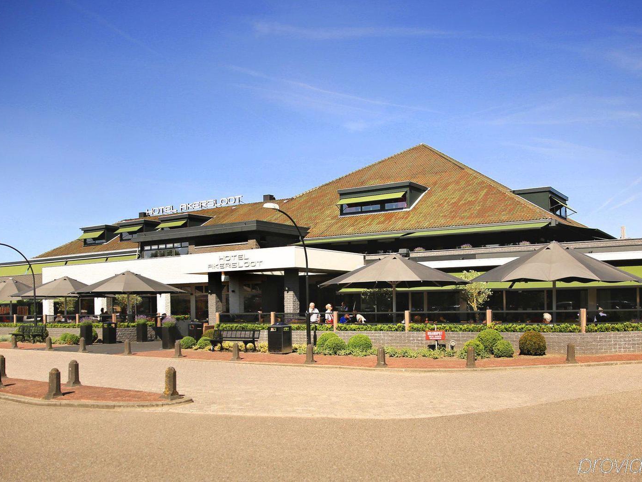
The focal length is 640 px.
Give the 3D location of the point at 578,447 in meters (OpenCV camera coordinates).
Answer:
(3.43, 2.76, 8.31)

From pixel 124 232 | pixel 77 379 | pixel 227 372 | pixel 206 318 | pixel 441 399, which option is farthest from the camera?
pixel 124 232

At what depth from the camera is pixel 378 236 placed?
39.1m

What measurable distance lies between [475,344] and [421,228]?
1762cm

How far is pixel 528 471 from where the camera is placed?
7.30m

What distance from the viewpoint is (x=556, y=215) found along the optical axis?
40.0 meters

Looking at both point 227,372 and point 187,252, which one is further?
point 187,252

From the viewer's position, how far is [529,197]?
1598 inches

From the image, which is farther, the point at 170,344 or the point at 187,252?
the point at 187,252

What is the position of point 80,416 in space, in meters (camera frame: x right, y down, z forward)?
(-4.44, 3.24, 12.14)

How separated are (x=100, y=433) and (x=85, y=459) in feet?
5.68

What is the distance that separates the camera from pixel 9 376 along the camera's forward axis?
18.9 metres

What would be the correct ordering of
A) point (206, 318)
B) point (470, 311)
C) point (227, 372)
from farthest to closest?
point (206, 318), point (470, 311), point (227, 372)

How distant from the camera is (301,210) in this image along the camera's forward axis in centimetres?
4848

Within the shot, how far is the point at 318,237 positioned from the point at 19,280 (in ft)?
94.6

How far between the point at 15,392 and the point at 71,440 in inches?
237

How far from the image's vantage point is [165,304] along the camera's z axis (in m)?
42.3

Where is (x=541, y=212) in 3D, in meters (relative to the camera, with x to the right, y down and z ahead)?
(12.40, -1.62, 35.27)

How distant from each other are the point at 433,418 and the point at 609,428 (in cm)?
286

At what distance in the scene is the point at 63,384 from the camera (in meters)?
16.3

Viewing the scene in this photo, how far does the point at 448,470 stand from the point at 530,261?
16812 mm

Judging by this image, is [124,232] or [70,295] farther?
[124,232]

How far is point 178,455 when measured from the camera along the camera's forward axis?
863 cm
